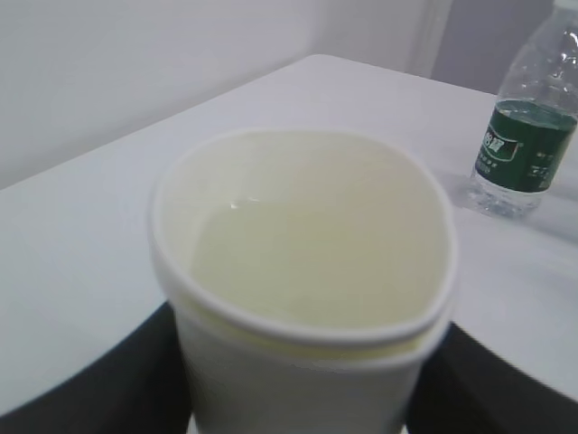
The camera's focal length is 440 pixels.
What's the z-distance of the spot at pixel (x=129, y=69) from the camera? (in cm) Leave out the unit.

39.9

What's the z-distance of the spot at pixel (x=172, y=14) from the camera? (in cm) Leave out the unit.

41.6

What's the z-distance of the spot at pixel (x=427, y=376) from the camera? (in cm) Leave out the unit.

8.9

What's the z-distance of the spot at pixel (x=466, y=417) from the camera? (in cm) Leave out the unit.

7.0

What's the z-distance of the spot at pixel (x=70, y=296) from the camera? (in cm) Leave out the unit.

24.7

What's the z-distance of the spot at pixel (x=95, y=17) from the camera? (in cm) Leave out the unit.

34.6

